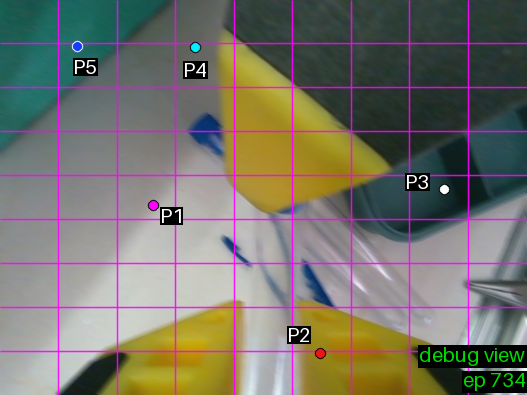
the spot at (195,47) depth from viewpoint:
7.4 in
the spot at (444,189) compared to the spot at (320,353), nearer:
The spot at (320,353)
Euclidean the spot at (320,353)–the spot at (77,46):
6.6 in
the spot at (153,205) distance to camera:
6.7 in
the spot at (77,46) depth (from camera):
6.0 in
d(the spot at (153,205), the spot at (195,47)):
3.7 in
